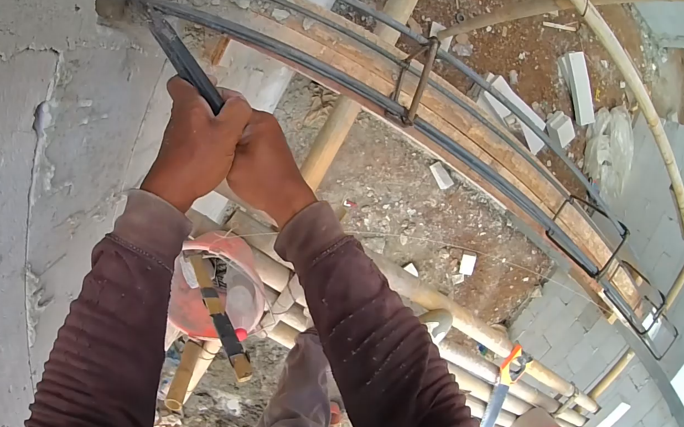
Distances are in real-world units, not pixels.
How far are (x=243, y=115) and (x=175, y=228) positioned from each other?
4.49 inches

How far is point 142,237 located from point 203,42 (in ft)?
0.889

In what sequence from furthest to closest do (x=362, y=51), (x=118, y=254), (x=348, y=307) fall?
(x=362, y=51)
(x=348, y=307)
(x=118, y=254)

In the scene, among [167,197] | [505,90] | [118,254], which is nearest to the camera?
[118,254]

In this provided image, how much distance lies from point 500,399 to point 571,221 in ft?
3.014

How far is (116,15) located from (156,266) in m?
0.266

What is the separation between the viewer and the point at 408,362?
26.0 cm

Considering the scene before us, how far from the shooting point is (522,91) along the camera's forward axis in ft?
8.087

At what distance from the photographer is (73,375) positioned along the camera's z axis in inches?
6.61

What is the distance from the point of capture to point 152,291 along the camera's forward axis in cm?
22.4

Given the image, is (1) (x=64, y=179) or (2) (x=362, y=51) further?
(2) (x=362, y=51)

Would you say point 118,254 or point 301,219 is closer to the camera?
point 118,254

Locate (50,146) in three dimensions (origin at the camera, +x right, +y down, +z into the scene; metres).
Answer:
(-0.227, -0.057, 0.194)

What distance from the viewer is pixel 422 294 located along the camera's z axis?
2.819 feet

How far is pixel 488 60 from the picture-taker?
2.434 meters

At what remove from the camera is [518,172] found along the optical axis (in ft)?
1.289

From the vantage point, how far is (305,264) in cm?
29.4

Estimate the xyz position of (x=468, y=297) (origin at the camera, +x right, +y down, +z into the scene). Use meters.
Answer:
(1.323, 0.822, 3.240)

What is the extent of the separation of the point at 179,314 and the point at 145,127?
46.5 cm

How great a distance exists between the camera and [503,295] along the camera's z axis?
10.519ft

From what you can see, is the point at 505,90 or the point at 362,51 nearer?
the point at 362,51

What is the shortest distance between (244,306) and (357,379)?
16.94 inches

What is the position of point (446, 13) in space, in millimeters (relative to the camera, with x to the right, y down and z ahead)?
(900, -1511, 2232)
